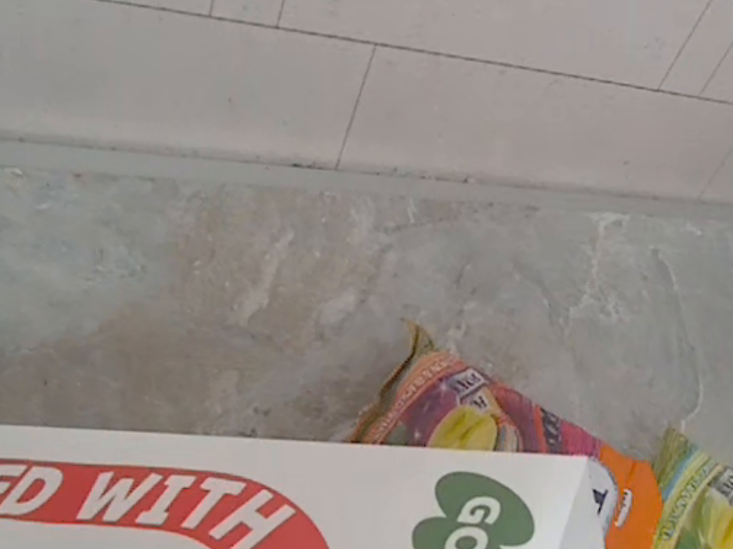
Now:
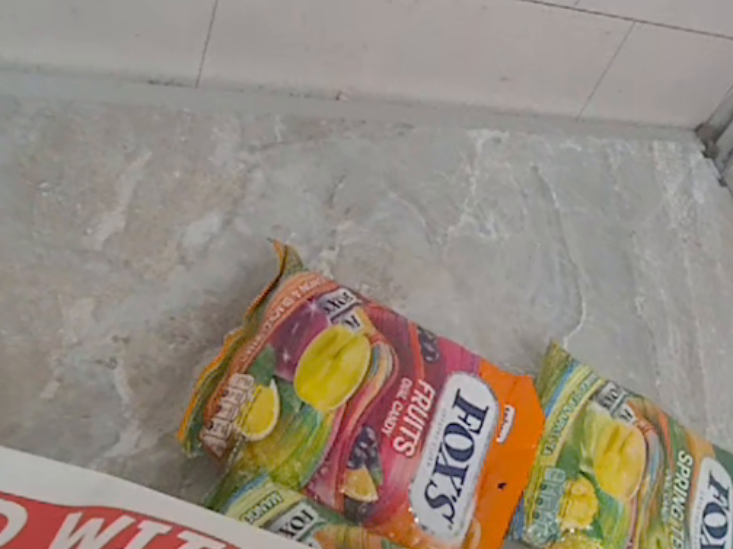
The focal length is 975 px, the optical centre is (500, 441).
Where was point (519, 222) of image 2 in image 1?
[638, 304]
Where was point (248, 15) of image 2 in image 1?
[388, 104]
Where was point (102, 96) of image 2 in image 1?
[252, 180]
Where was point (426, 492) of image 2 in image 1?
out of view
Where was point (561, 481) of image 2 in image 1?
out of view
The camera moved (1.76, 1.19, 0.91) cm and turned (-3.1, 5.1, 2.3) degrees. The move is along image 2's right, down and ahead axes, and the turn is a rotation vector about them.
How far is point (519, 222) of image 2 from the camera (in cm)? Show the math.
In image 1: (638, 304)
Lens distortion: small, but non-square pixels can throw off triangulation
Depth ≈ 64.5 cm
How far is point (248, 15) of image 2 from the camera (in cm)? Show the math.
In image 1: (388, 104)
Lens distortion: small, but non-square pixels can throw off triangulation
Depth ≈ 57.4 cm
